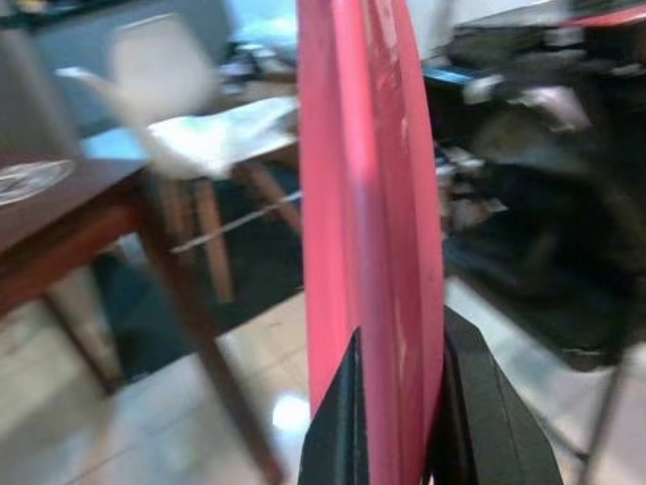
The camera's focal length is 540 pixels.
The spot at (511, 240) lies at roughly 84.6 cm from the camera.
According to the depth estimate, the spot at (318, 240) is 19.7 cm from the camera.
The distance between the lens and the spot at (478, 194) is 84.2 cm.
